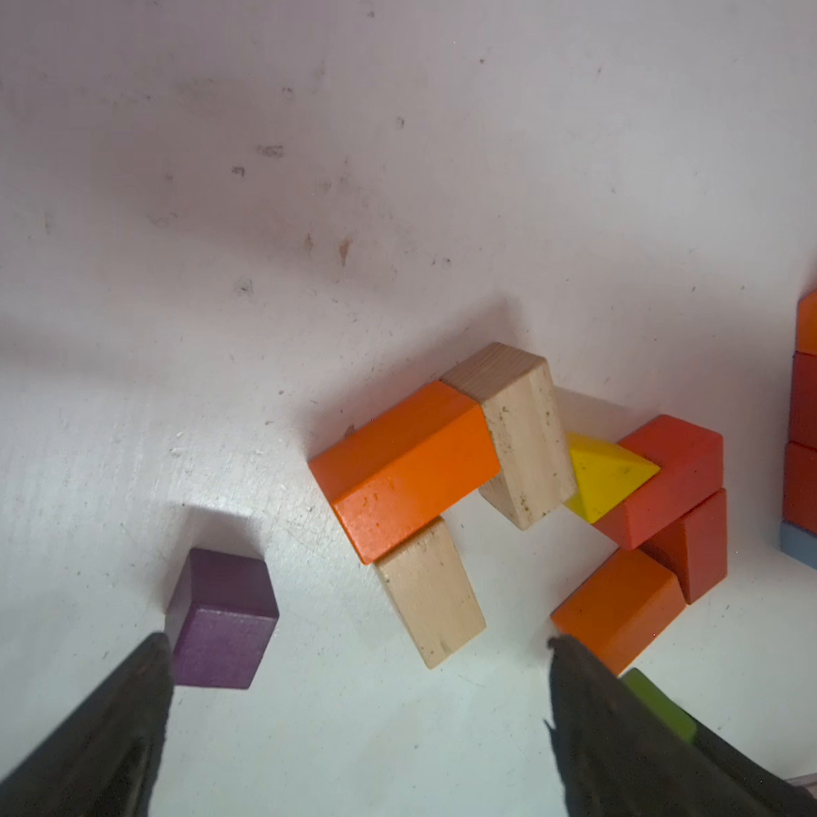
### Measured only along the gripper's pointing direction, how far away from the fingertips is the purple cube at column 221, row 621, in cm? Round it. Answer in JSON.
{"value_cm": 4}

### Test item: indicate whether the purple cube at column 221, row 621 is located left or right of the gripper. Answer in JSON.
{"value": "left"}

